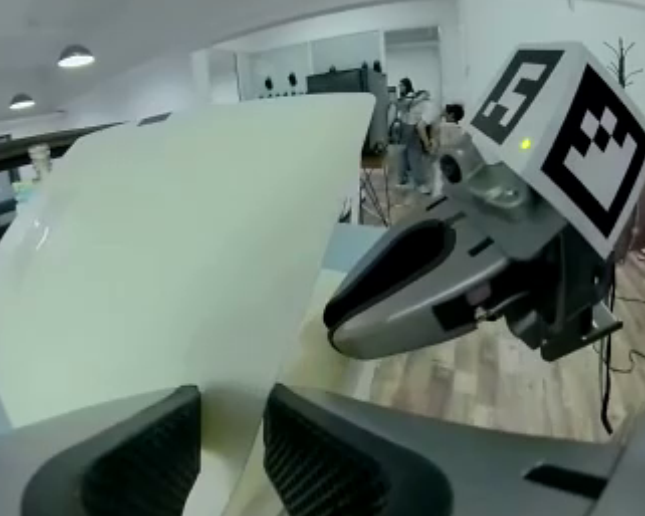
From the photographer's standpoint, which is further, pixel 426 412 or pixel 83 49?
pixel 83 49

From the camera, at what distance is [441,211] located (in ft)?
0.62

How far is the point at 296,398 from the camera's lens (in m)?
0.10

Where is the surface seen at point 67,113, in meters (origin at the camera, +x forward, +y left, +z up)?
(4.078, 4.778, 2.869)

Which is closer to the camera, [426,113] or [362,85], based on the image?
[362,85]

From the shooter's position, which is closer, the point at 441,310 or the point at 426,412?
the point at 441,310

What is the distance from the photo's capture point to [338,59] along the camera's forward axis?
15.233 ft

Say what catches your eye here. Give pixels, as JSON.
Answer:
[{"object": "lid", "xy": [167, 284]}]

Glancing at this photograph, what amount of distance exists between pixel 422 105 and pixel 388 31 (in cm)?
180.2

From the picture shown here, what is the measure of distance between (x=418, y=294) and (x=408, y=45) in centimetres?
550.7

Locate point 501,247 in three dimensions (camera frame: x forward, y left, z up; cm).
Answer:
(13.6, -8.1, 0.4)

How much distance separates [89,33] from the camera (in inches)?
116.84

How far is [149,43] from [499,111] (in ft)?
16.10

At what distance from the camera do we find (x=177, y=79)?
3.69 meters

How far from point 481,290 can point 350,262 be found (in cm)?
31.7

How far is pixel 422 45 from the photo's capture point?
423.2 cm

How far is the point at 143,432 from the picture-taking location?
0.07m

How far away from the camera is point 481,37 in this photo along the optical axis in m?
2.57
